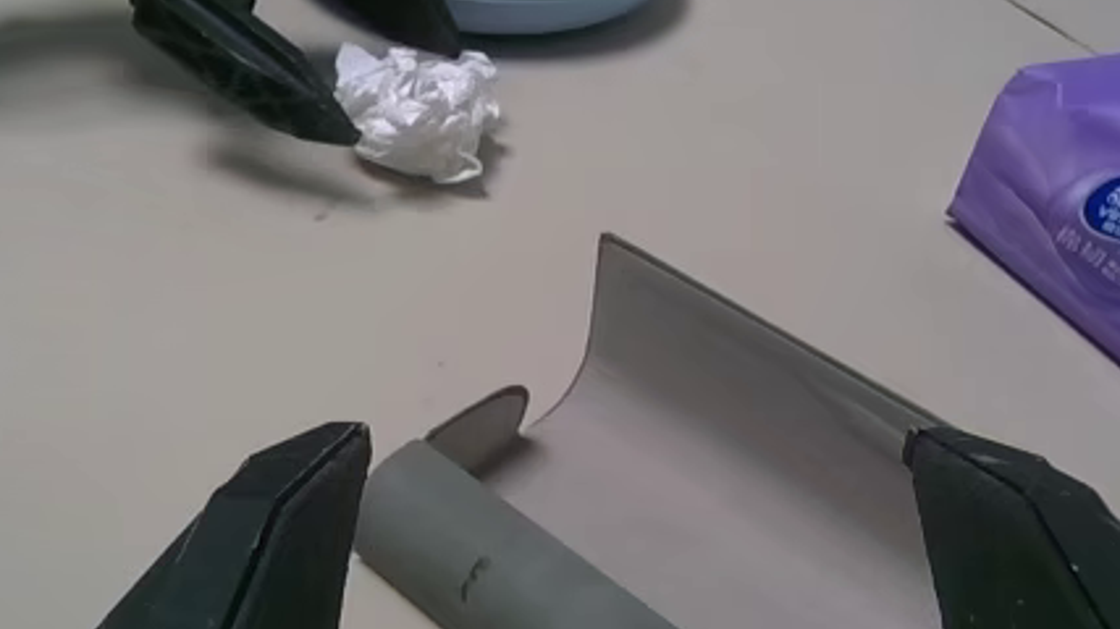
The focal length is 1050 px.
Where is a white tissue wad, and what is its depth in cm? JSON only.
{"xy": [423, 108], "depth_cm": 32.9}
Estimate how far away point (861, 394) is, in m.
0.226
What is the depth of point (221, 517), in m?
0.098
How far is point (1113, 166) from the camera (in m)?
0.307
